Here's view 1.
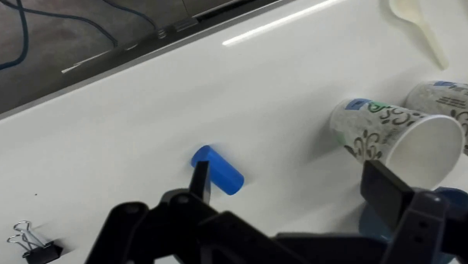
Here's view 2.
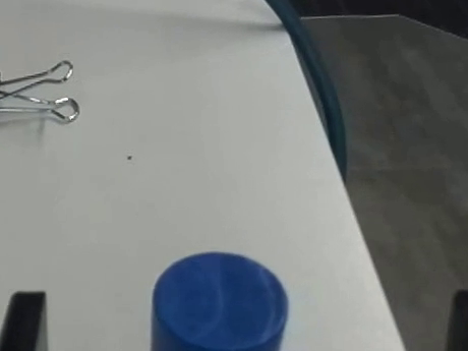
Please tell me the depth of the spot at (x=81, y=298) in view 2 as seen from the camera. 23.9 cm
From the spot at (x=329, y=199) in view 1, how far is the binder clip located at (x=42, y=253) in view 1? 37.3 cm
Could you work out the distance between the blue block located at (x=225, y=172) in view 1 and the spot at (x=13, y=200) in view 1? 23.0 cm
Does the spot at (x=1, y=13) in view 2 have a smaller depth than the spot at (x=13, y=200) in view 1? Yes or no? no
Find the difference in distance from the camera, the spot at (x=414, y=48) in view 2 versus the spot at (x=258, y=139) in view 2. 202.8 cm
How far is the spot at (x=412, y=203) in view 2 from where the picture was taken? 176.9 cm
